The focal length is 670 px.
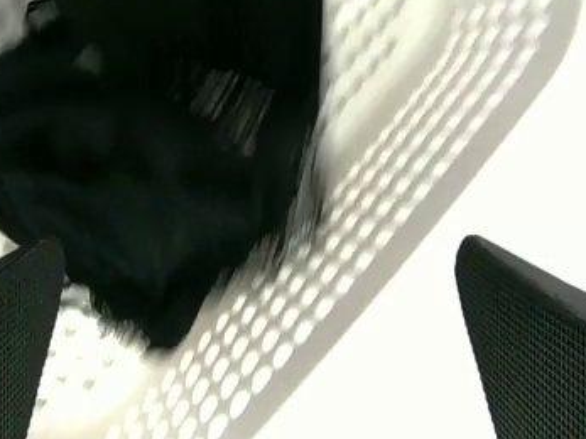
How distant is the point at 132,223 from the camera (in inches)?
9.11

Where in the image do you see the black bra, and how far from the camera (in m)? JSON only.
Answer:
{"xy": [154, 102], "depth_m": 0.238}

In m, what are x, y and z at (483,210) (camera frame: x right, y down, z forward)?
(0.098, -0.005, 0.344)

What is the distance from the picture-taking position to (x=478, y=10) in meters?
0.28

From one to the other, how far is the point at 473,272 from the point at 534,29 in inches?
6.13

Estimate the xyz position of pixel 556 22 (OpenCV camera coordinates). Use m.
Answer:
(0.102, -0.077, 0.255)

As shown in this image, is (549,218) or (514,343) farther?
(549,218)

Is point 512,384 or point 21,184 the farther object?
point 21,184

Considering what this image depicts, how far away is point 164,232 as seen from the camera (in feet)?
0.77

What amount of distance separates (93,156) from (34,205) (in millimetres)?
26

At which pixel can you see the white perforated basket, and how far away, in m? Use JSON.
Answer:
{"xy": [493, 88], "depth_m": 0.262}

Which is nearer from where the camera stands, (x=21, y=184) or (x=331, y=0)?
(x=21, y=184)

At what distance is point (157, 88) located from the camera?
24.3cm

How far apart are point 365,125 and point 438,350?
0.417ft

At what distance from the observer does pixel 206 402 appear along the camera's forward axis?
9.76 inches

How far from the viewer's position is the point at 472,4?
0.943 feet

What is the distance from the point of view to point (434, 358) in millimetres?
346

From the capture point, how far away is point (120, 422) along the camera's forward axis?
0.27 m

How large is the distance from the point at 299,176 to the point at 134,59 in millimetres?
81
